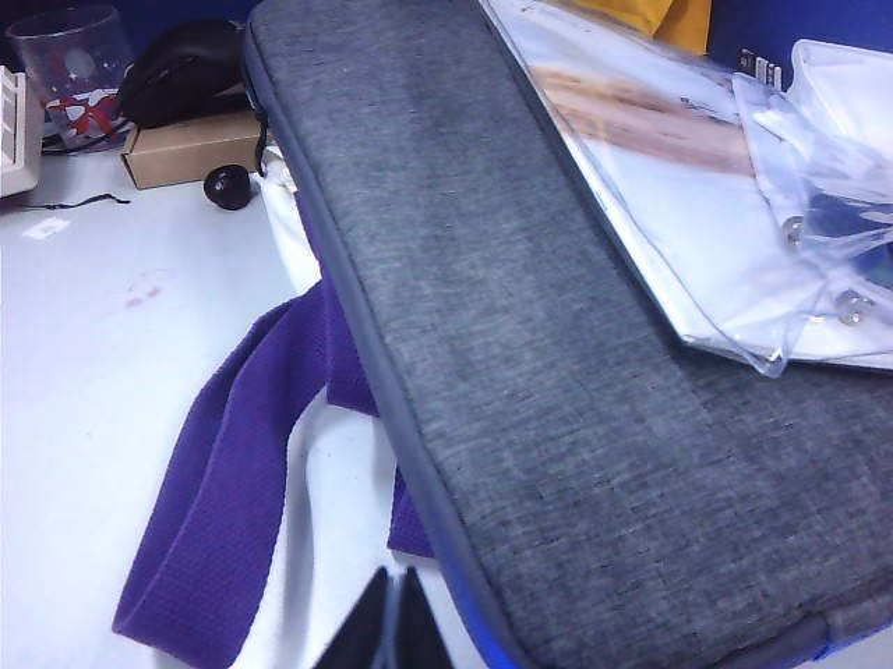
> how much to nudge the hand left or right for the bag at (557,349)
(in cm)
3.7 centimeters to the right.
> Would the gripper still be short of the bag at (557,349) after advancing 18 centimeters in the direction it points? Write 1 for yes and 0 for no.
0
